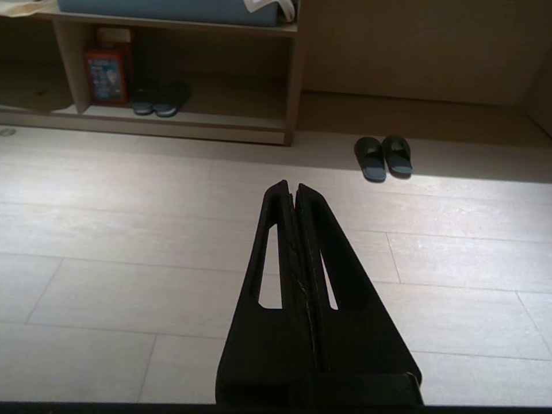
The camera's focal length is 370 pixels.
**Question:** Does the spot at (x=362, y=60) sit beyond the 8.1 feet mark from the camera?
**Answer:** No

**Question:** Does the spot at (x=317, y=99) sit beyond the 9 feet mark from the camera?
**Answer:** No

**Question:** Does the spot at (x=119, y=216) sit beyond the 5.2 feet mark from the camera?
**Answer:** No

